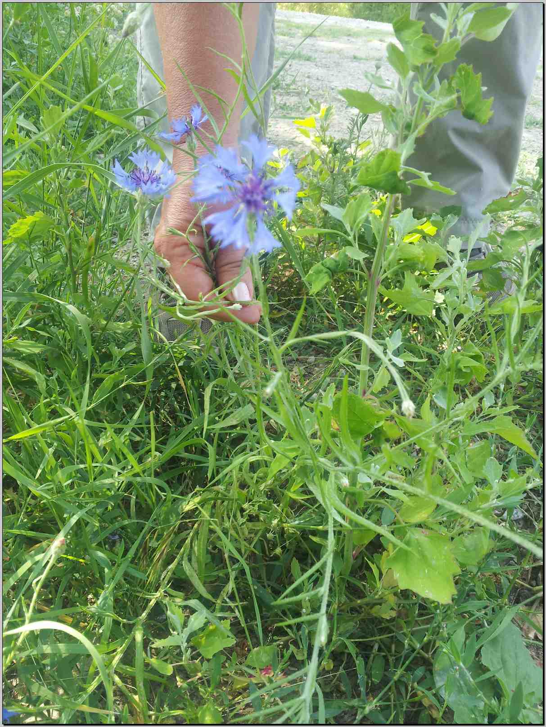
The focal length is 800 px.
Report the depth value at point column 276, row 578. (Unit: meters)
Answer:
0.442 meters.
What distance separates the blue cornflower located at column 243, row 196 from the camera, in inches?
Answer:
12.5 inches.
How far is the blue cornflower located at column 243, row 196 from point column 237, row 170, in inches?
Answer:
0.6 inches.
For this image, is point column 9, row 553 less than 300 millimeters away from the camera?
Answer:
No.
